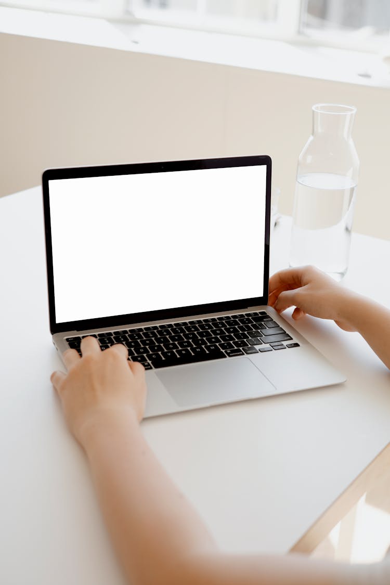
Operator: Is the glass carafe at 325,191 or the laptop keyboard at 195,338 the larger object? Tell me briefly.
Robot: The laptop keyboard is the larger one.
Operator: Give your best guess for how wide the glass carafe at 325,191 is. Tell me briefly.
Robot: It's about 86 millimeters across.
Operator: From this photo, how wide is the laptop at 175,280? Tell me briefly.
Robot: It measures about 344 millimeters.
